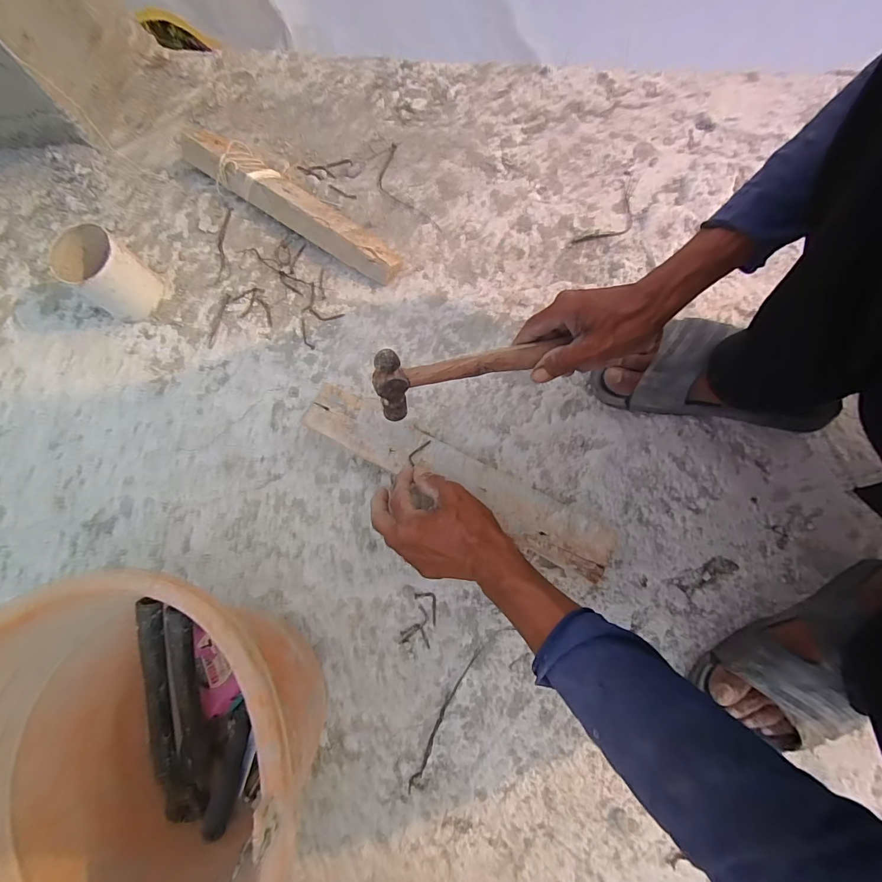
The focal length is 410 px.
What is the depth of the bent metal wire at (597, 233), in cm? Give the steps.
Edge pixels: (630, 182), (569, 245)
Real span ≈ 11.3 cm
Span in the image = √((630 - 569)² + (245 - 182)²) = 88 px
Depth = focal length · real span / span in the image = 410 · 11.3 / 88 = 52.6 cm
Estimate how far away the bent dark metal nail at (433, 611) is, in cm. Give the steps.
Edge pixels: (414, 593), (435, 626)
Real span ≈ 4.2 cm
Span in the image = √((435 - 414)² + (626 - 593)²) = 39 px
Depth = focal length · real span / span in the image = 410 · 4.2 / 39 = 44.2 cm
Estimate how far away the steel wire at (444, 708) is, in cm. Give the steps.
Edge pixels: (480, 645), (408, 794)
Real span ≈ 16.5 cm
Span in the image = √((480 - 408)² + (794 - 645)²) = 165 px
Depth = focal length · real span / span in the image = 410 · 16.5 / 165 = 41.0 cm
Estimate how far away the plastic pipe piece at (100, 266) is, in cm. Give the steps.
Edge pixels: (59, 236), (150, 316)
Real span ≈ 14.3 cm
Span in the image = √((150 - 59)² + (316 - 236)²) = 121 px
Depth = focal length · real span / span in the image = 410 · 14.3 / 121 = 48.5 cm
